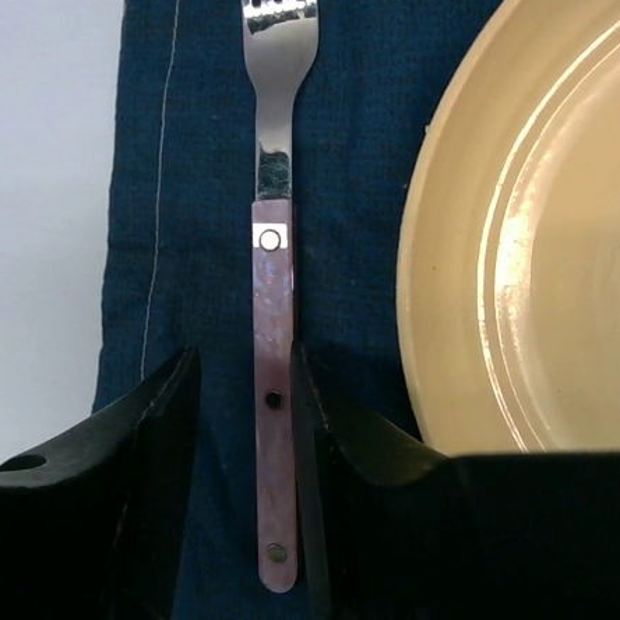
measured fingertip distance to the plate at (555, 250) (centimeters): 8.3
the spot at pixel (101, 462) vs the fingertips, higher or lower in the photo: lower
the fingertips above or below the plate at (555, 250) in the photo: below
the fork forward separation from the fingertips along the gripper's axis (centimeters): 8.6
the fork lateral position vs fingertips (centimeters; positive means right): 1.0
